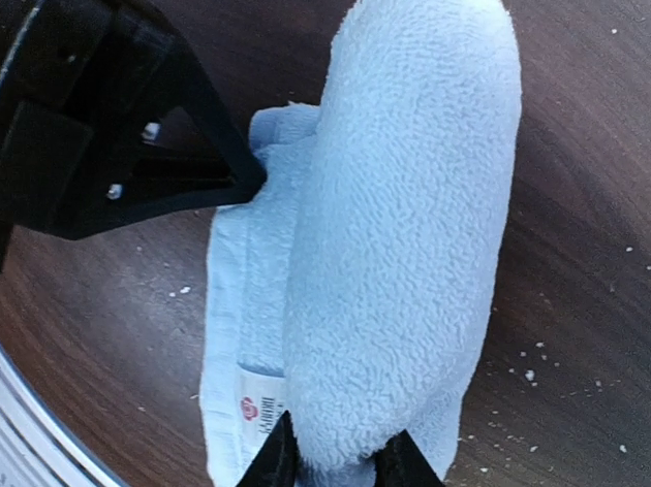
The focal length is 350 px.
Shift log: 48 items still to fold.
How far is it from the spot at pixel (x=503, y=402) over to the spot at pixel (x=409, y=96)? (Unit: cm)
approx. 15 cm

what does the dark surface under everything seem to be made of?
It looks like dark wood or a wood-grain laminate.

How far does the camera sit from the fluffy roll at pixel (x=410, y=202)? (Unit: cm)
approx. 7 cm

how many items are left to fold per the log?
48 items

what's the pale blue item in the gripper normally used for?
It's normally used for drying or wiping things.

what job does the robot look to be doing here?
It seems to be folding or handling a light blue towel.

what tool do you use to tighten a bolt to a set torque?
A torque wrench

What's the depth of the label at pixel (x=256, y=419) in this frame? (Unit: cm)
approx. 12 cm

